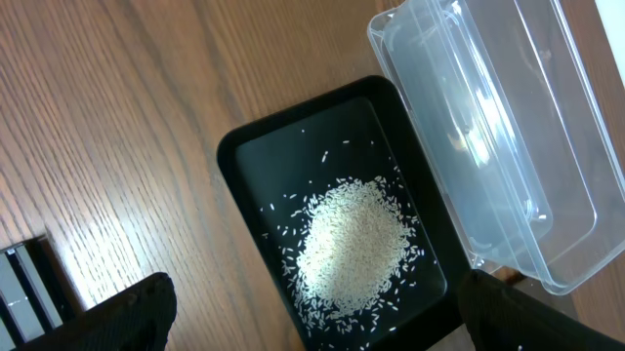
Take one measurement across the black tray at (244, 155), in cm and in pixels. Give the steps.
Real size: about 19.0 cm
Edges: (267, 266), (439, 193)
Size in pixels = sqrt((439 - 267)^2 + (266 - 193)^2) = 187 px
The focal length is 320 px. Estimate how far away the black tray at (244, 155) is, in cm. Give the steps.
Depth = focal length * real size / size in pixels = 320 * 19.0 / 187 = 32.5 cm
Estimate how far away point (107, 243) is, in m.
0.272
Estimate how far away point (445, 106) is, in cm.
30.4
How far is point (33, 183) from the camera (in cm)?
25.9
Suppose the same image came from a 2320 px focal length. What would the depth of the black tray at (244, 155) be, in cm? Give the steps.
Depth = focal length * real size / size in pixels = 2320 * 19.0 / 187 = 235.7 cm
